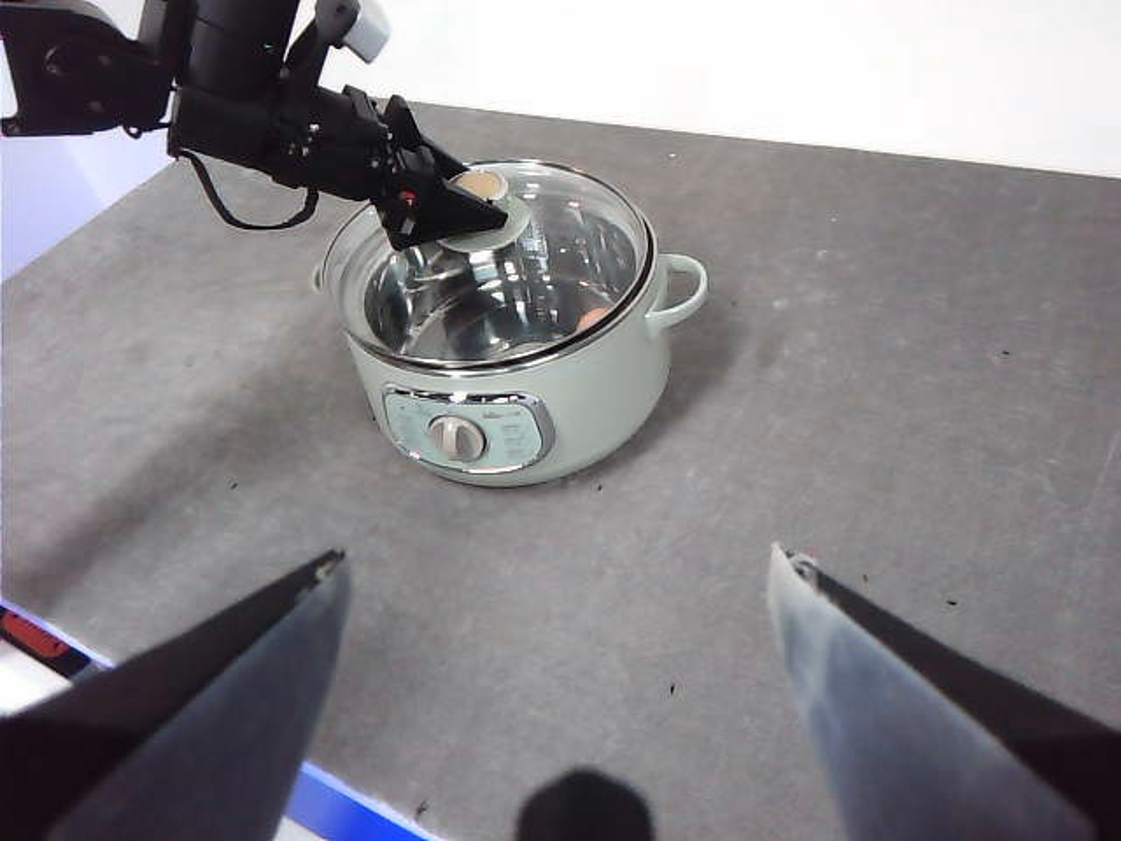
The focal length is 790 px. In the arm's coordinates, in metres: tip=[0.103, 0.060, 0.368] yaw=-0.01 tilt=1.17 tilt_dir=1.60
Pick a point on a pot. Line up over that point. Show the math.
Pot: pixel (526, 410)
Going straight down, the gripper lands: below the image
Offset right in the image ≈ -0.054 m
Offset up in the image ≈ 0.297 m
Image right, in the arm's axes = (cos(yaw), sin(yaw)) = (cos(-0.01), sin(-0.01)) = (1.000, -0.010)
Image up, in the arm's axes = (-sin(yaw), cos(yaw)) = (0.010, 1.000)
Move = offset right × image right + offset up × image up = -0.054 × (1.000, -0.010) + 0.297 × (0.010, 1.000) = (-0.051, 0.298) m
Target = tip + move = (0.103, 0.060) + (-0.051, 0.298) = (0.052, 0.358) m
Length of the move = √((-0.051)² + 0.298²) = 0.302 m
Lined up before the move (within 0.02 m)? 0.302 ≥ 0.02, so no
